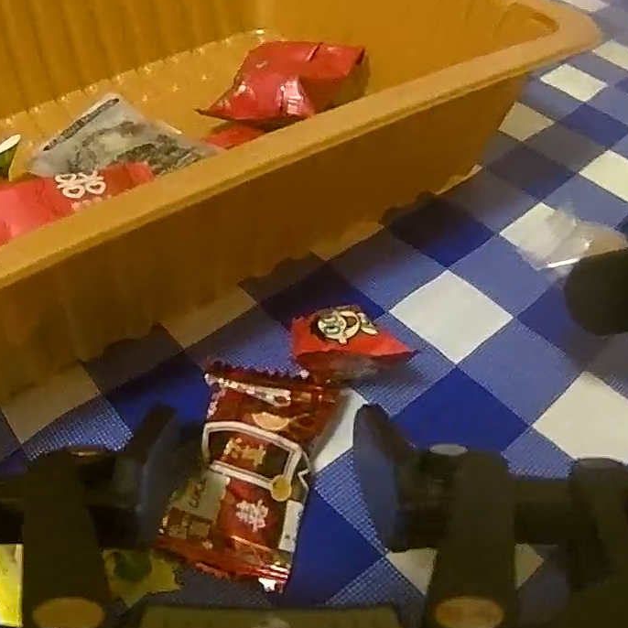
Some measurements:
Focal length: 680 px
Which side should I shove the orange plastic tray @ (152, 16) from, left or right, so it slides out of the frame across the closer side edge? Right
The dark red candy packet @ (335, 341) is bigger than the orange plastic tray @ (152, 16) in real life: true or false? False
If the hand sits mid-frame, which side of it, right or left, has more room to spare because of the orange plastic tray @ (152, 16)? Right
